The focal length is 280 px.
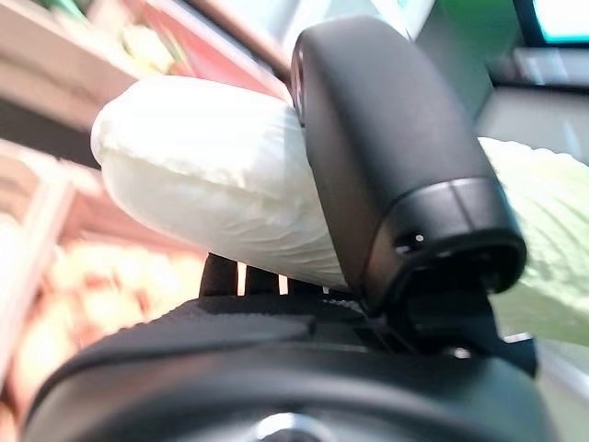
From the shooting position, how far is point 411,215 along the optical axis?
0.173 feet

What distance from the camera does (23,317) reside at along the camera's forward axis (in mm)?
297

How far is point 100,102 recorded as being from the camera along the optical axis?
405mm

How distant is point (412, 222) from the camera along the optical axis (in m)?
0.052

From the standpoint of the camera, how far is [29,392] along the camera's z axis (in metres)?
0.272
